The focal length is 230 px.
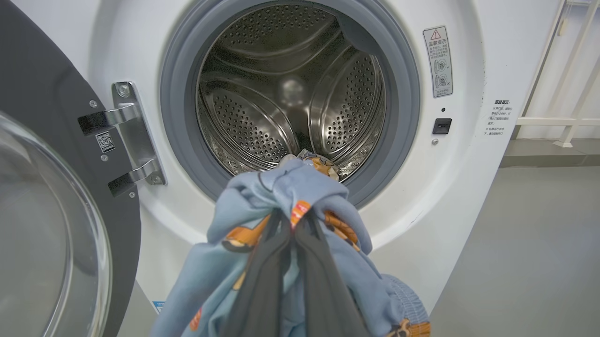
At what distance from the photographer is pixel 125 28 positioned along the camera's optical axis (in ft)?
0.782

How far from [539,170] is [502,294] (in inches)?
35.77

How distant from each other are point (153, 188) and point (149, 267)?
0.483 ft

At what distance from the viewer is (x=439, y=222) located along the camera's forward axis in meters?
0.362

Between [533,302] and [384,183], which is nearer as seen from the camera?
[384,183]

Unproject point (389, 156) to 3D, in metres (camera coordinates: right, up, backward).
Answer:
(0.129, 0.008, -0.327)

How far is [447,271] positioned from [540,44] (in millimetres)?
382

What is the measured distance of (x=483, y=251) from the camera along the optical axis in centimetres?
67.3

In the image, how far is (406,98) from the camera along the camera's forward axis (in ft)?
0.946

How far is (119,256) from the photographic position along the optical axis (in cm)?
25.7

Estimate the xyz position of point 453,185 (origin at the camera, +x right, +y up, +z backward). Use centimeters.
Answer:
(22.4, -3.4, -33.2)

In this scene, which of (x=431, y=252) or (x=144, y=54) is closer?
(x=144, y=54)

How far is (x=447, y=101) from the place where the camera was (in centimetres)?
29.3

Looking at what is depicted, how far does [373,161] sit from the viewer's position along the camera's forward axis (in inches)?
13.88

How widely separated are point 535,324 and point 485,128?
0.543 m

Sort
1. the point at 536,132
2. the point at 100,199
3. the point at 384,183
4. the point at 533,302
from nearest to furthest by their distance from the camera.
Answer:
the point at 100,199 → the point at 384,183 → the point at 533,302 → the point at 536,132

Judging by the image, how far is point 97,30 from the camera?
0.226 m

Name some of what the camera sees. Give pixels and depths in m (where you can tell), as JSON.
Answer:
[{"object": "door", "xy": [42, 140]}, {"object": "blue clothes", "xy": [281, 186]}, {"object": "open washing machine", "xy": [468, 186], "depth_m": 0.334}]
